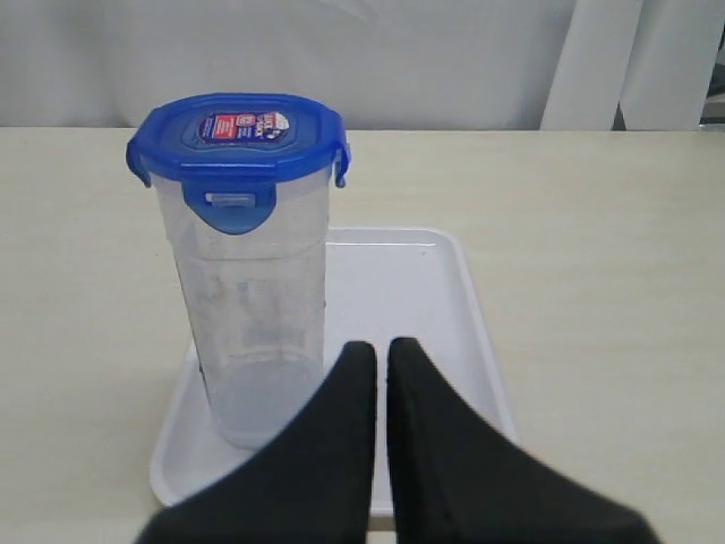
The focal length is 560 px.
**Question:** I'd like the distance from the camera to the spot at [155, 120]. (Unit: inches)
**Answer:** 10 inches

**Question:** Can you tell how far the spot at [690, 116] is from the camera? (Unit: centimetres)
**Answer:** 73 centimetres

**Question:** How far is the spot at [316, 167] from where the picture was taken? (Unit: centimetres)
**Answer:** 22 centimetres

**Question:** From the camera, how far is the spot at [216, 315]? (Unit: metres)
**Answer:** 0.26 metres

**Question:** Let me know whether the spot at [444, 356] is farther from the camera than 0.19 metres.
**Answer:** yes

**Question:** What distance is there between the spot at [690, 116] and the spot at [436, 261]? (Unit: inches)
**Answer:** 19 inches

